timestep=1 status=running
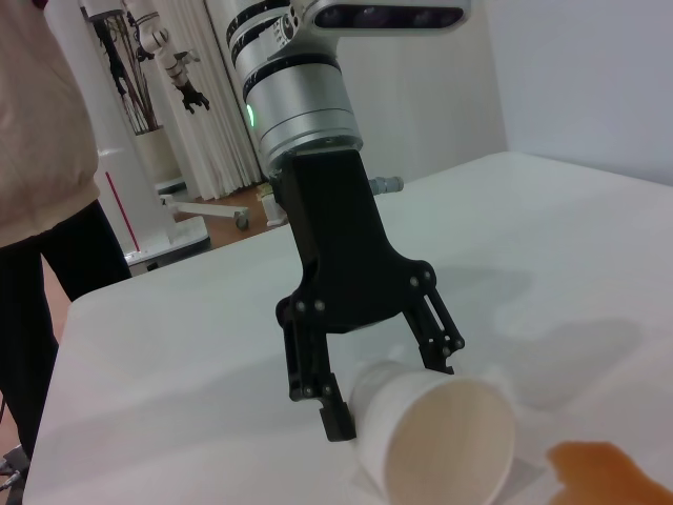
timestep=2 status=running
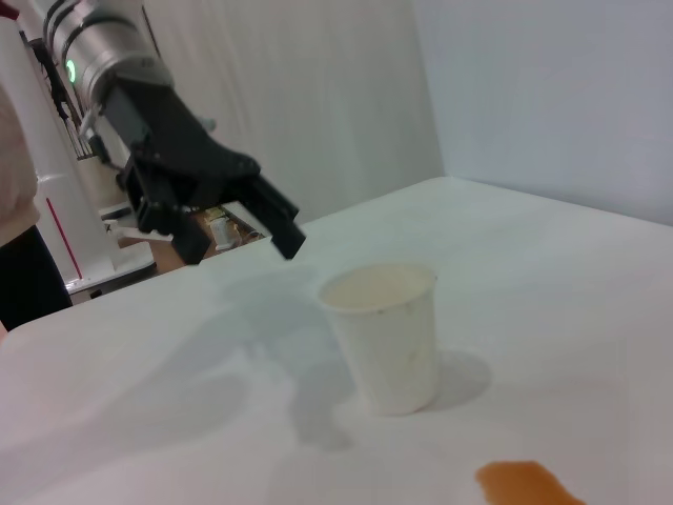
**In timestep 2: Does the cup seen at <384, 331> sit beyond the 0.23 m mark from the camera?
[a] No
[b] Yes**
b

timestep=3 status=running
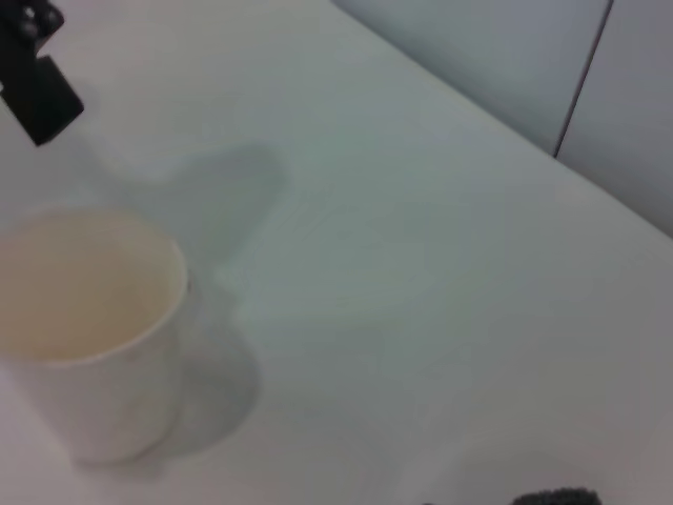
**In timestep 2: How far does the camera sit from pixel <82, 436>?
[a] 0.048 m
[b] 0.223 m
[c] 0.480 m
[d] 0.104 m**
c

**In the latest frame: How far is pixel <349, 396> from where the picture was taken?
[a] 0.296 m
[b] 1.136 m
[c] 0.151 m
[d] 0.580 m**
a

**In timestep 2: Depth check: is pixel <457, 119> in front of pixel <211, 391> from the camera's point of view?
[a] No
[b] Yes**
a

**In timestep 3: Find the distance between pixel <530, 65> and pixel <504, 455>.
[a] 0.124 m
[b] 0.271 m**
b

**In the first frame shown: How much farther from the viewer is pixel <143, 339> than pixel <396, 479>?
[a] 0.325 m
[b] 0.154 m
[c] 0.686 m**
a

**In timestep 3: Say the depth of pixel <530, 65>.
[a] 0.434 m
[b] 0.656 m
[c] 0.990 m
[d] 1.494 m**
a

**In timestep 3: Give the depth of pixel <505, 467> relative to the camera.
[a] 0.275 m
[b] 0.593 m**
a

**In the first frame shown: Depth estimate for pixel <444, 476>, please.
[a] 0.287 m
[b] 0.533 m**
a

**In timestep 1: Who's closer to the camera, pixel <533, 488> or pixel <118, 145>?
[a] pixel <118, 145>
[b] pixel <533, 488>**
b

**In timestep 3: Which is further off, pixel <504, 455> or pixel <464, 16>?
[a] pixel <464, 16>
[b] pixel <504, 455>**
a

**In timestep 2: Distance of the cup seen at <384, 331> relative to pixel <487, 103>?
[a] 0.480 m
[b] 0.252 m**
a

